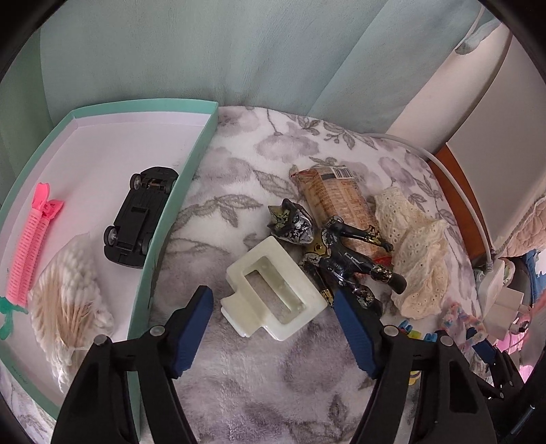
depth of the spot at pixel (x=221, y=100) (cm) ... 20.8
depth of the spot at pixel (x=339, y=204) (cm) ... 14.9
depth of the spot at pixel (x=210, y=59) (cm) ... 15.5
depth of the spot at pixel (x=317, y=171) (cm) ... 16.0
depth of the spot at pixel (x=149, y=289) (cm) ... 10.2
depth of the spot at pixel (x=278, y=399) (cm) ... 9.9
